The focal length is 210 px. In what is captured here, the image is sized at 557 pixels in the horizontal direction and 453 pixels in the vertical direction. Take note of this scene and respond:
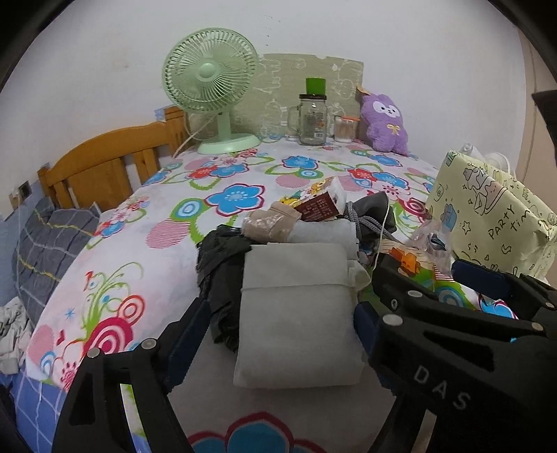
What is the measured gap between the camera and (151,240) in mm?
216

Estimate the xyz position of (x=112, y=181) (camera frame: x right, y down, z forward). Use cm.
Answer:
(-66.8, -24.7, 63.4)

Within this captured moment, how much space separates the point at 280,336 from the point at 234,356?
0.043m

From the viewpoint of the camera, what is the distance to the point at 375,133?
508mm

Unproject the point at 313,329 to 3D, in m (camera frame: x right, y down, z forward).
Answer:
(0.017, 0.044, 0.102)

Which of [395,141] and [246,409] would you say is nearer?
[246,409]

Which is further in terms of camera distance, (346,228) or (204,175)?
(204,175)

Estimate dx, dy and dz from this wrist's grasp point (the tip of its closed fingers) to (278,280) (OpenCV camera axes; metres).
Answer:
(-0.001, -0.013, -0.008)

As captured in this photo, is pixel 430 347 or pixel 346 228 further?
pixel 346 228

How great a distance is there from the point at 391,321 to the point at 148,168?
2.689ft

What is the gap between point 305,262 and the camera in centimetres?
13.1

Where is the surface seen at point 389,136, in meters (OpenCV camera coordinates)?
(0.305, -0.298, 0.490)

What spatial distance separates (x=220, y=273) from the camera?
0.452ft

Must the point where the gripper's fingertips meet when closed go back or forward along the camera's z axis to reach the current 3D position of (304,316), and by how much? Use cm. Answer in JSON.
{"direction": "back", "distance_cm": 2.3}

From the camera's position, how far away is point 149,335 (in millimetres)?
127

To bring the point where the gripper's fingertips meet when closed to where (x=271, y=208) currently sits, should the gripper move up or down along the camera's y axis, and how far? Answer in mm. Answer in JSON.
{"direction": "up", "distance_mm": 65}

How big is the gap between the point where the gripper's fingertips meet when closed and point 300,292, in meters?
0.019

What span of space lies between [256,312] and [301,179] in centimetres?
26.6

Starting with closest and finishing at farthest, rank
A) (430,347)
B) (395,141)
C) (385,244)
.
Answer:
(430,347)
(385,244)
(395,141)

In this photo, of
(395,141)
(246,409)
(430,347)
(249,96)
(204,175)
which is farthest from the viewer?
(249,96)

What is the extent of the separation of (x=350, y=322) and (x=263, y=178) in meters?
0.282

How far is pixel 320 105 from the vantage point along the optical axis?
0.456 m

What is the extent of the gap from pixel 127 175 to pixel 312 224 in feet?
2.710

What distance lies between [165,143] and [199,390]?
0.716 metres

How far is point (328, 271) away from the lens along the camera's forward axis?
0.125 meters

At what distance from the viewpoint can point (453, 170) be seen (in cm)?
17.2

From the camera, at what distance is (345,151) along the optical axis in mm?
482
